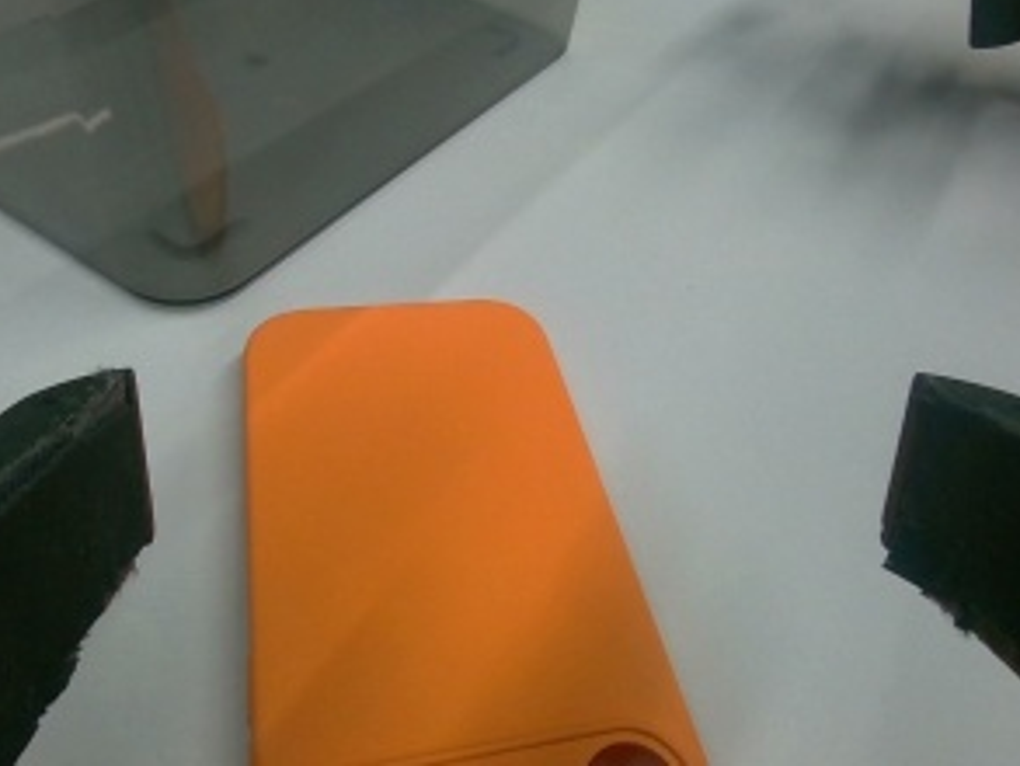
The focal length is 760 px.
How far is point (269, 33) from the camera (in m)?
0.166
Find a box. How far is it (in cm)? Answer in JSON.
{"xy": [175, 88], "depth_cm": 15.5}
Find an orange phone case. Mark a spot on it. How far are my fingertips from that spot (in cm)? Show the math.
Where the fingertips would meet: pixel (513, 398), depth ≈ 11.4 cm
Orange phone case: pixel (461, 649), depth ≈ 13.6 cm
Ahead = object depth - fingertip depth = 13.6 - 11.4 = 2.2 cm
Right of the fingertips ≈ -0.7 cm
Down from the fingertips ≈ 4.7 cm
Total distance = √(ahead² + right² + down²) = √(2.2² + (-0.7)² + 4.7²) = 5.2 cm
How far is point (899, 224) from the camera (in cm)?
26.6
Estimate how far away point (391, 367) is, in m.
0.181
